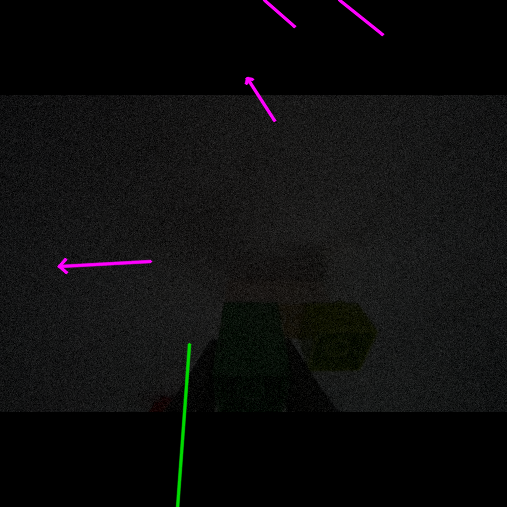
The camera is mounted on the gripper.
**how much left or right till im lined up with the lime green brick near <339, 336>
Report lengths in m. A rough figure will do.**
0.05 m right.

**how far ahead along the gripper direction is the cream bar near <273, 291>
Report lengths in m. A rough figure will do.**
0.03 m.

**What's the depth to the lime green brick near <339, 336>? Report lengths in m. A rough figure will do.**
0.09 m.

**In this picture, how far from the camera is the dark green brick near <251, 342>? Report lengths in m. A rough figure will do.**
0.08 m.

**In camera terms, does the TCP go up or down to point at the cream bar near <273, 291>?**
Up.

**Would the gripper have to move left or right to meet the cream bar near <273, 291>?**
Right.

